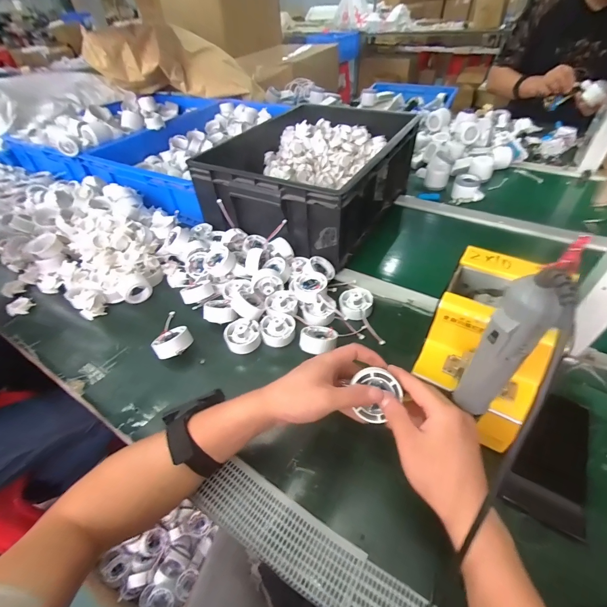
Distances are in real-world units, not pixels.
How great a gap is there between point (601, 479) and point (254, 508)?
0.383 meters

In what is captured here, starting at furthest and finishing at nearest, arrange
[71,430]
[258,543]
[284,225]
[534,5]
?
[534,5], [71,430], [284,225], [258,543]

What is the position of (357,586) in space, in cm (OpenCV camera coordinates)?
(5.0, 26.5, 29.8)

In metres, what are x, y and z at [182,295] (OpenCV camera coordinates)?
(-0.216, -0.014, 0.567)

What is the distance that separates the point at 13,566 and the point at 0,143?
4.247ft

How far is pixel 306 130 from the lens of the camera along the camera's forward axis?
79.8 centimetres

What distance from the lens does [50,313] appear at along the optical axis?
24.68 inches

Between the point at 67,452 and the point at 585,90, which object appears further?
the point at 585,90

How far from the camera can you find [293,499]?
13.72 inches

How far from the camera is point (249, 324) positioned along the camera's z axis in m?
0.520

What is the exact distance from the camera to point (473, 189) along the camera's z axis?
0.775 meters

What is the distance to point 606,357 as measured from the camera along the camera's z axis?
451mm

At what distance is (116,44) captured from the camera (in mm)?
1017

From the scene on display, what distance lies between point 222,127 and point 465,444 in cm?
118.1

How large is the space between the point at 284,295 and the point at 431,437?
1.098 feet

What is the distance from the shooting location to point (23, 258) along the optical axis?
715mm

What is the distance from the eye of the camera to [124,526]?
12.36 inches

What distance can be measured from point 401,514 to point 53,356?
567 millimetres

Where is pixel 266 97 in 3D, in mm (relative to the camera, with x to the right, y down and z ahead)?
(-158, -885, 1363)

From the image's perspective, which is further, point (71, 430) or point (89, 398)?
point (71, 430)

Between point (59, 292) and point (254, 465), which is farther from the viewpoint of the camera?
point (59, 292)

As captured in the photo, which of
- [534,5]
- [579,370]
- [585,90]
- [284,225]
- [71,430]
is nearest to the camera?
[579,370]

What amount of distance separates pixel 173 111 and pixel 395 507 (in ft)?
4.613
